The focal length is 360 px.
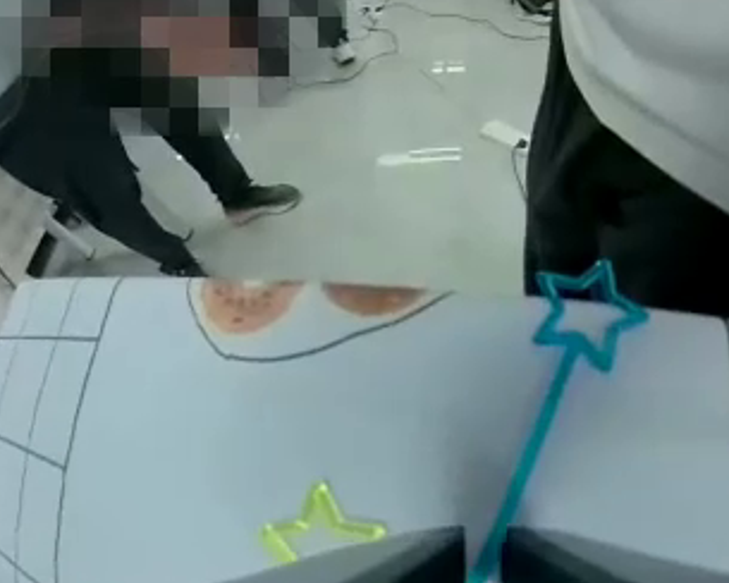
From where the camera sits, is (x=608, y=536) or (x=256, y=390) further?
(x=256, y=390)

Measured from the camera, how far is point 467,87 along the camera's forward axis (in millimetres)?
1552

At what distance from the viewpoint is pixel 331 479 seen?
0.391 ft

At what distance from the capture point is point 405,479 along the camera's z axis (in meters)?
0.111

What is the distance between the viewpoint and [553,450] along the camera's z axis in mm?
99

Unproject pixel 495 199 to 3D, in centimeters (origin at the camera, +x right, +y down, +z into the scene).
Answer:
(44.7, -33.9, 121.3)

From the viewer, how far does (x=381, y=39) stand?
6.337 feet

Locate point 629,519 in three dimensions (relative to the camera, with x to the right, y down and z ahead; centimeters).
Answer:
(8.1, 7.3, 7.8)

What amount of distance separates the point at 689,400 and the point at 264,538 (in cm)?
16.5

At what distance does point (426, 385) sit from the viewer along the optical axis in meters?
0.125

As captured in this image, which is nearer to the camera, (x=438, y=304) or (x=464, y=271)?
(x=438, y=304)

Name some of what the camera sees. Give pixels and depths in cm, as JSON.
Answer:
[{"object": "blue star stick", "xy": [529, 433], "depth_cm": 10.4}, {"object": "pizza plate", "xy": [278, 302], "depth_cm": 16.4}, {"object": "yellow star stick", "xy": [321, 524], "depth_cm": 11.2}]

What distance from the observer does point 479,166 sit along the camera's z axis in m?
1.307

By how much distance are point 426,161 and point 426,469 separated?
142.7cm

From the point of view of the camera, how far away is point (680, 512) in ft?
0.238

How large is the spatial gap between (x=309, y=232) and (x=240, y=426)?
1.288m

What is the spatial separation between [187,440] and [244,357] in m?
0.043
